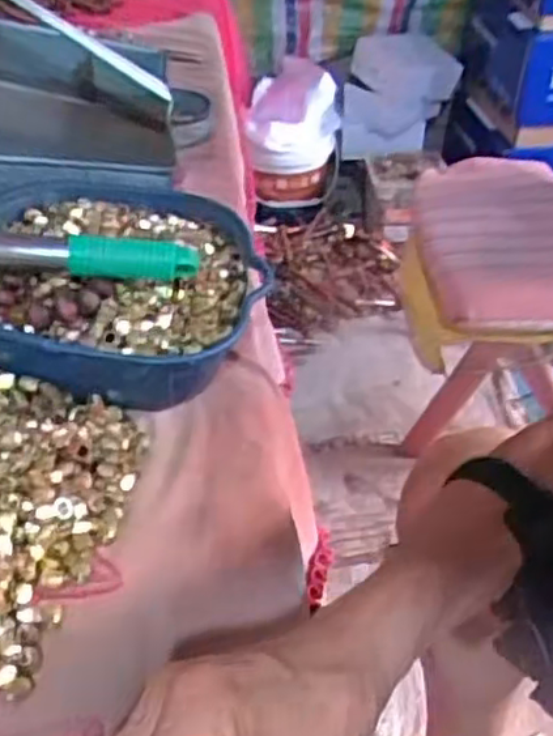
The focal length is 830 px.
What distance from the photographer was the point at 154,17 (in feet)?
4.257

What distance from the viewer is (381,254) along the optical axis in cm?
160.4

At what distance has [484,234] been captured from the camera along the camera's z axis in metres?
1.127

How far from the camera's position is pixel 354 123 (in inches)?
68.10

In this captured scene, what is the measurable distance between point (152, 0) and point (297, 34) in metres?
0.488

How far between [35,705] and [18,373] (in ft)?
0.751

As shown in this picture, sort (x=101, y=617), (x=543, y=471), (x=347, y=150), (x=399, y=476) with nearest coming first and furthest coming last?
(x=543, y=471) < (x=101, y=617) < (x=399, y=476) < (x=347, y=150)

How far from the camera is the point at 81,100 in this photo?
97.8 cm

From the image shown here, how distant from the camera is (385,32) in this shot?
1749mm

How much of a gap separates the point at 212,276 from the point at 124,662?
0.963ft

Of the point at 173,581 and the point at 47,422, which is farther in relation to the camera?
the point at 47,422

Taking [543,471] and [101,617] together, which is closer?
[543,471]

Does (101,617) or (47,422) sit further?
(47,422)

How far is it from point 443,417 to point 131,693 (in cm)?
78.6

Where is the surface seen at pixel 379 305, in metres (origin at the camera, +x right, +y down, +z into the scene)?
(0.190, -0.113, 1.521)

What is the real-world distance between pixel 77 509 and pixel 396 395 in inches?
34.38

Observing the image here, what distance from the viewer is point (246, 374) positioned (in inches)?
25.87

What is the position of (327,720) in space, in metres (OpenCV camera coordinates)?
(0.020, 0.136, 0.314)

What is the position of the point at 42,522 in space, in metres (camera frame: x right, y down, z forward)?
(-0.146, 0.097, 0.521)

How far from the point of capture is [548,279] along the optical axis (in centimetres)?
104.6

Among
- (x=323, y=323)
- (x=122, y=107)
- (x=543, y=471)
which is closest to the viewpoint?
(x=543, y=471)

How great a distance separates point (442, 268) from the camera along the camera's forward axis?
1.059 m

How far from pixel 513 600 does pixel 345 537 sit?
2.281 feet
